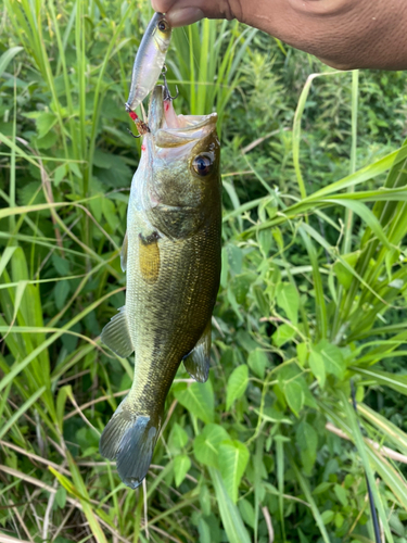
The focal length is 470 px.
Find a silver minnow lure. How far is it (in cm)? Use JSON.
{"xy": [149, 60], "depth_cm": 33.5}
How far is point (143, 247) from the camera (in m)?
0.374
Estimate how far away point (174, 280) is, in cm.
36.8
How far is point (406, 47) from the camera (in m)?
0.389
